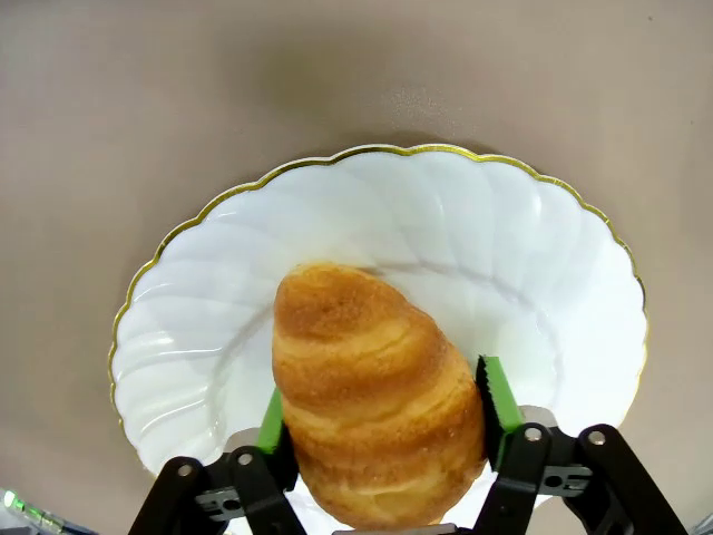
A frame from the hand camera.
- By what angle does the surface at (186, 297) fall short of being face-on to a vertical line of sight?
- ~9°
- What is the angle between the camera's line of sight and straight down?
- ~26°
